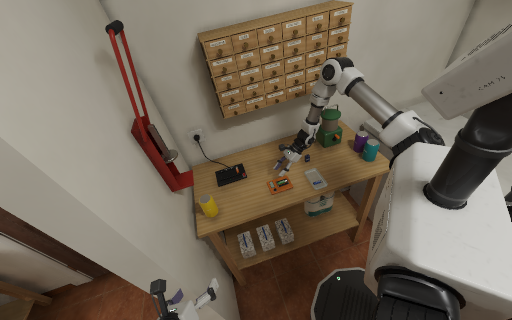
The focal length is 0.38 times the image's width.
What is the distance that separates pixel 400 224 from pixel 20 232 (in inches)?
78.11

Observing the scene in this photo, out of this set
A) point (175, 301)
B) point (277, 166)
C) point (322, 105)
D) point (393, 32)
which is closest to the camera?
point (175, 301)

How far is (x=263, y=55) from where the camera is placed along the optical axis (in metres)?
0.879

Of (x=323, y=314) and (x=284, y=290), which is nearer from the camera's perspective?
(x=323, y=314)

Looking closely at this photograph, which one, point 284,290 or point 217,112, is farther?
point 284,290

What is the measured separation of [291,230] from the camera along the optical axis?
1.417 meters

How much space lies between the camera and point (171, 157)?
791 millimetres

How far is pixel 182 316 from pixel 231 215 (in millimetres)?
585

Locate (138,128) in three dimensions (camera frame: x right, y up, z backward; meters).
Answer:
(-0.399, 0.107, -0.708)

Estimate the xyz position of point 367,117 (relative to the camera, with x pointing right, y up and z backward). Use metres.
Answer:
(0.807, 0.308, -1.508)

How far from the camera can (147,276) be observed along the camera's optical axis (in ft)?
1.948

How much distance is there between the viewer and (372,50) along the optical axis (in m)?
1.185

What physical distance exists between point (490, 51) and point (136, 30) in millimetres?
1033

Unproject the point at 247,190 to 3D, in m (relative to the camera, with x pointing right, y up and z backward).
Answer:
(-0.045, -0.162, -1.110)

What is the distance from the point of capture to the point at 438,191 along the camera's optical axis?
38.9cm

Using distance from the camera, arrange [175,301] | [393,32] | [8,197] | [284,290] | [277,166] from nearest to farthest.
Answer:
[8,197], [175,301], [277,166], [393,32], [284,290]

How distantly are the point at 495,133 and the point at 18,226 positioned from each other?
6.792 ft

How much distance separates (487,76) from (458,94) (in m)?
0.030

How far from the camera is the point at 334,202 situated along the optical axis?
1635 mm

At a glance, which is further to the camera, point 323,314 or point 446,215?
point 323,314

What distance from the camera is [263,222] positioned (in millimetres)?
1605

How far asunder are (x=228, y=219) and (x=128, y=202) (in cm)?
53.9

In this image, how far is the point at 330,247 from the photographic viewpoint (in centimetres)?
168.3
